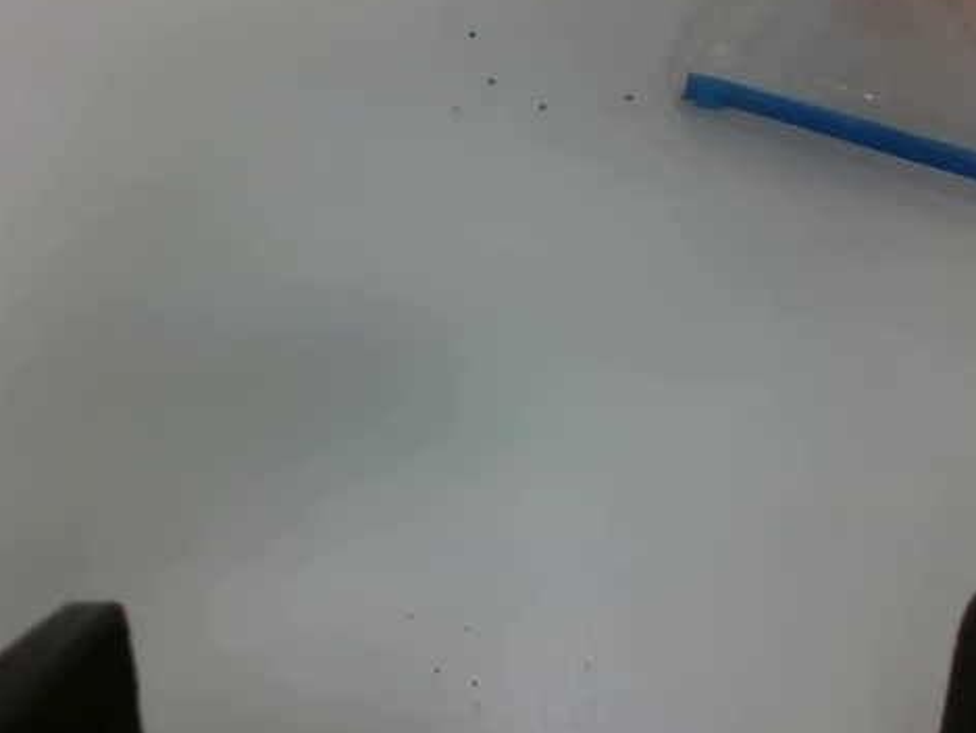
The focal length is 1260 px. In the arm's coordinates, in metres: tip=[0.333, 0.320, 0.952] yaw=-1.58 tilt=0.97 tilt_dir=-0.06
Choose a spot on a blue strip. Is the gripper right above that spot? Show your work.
Blue strip: pixel (712, 92)
Going straight down, the gripper lands: below the picture
Error right in the picture ≈ 0.092 m
Error up in the picture ≈ 0.305 m
Picture right, in the arm's axes = (cos(yaw), sin(yaw)) = (cos(-1.58), sin(-1.58)) = (-0.009, -1.000)
Picture up, in the arm's axes = (-sin(yaw), cos(yaw)) = (1.000, -0.009)
Move = error right × picture right + error up × picture up = 0.092 × (-0.009, -1.000) + 0.305 × (1.000, -0.009) = (0.304, -0.095) m
New position = tip + move = (0.333, 0.320) + (0.304, -0.095) = (0.637, 0.225) m
Length of the move = √(0.304² + (-0.095)²) = 0.318 m
Lined up (within 0.02 m)? 0.318 ≥ 0.02, so no
